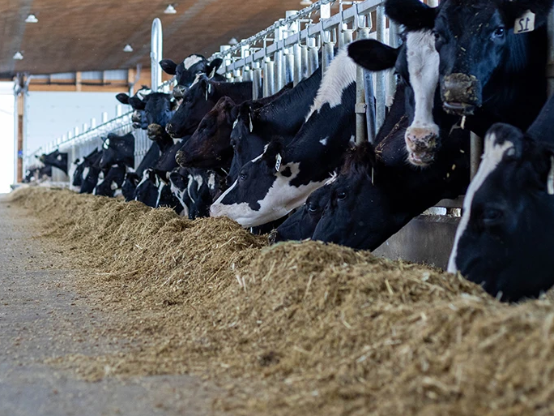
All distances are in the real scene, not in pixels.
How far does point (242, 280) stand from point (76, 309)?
3.21 ft

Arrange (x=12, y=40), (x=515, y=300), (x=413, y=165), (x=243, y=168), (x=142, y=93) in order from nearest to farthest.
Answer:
(x=515, y=300) < (x=413, y=165) < (x=243, y=168) < (x=142, y=93) < (x=12, y=40)

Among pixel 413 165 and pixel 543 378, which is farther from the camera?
pixel 413 165

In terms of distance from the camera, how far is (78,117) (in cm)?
4793

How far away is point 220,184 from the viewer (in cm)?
1010

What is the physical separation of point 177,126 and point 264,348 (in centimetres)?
782

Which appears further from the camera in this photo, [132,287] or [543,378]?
[132,287]

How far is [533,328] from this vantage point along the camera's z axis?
273 centimetres

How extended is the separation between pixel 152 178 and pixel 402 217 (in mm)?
8049

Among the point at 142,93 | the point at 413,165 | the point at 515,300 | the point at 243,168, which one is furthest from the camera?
the point at 142,93

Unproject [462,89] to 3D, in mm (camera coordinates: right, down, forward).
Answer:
(834, -532, 4882)

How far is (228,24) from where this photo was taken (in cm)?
3198

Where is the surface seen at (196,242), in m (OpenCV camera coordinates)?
(-0.47, 0.20, 6.12)

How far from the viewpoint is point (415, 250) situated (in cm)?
644

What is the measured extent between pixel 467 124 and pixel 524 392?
2.97m

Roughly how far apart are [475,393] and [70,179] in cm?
3183

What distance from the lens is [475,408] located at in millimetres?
2617

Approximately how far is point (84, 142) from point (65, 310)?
2393cm

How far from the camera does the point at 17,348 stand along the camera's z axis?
4002mm

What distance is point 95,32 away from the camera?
1327 inches

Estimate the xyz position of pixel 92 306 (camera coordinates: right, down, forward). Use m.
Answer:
(-0.90, 0.48, 5.17)

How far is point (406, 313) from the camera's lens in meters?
3.30

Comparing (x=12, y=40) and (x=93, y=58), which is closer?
(x=12, y=40)
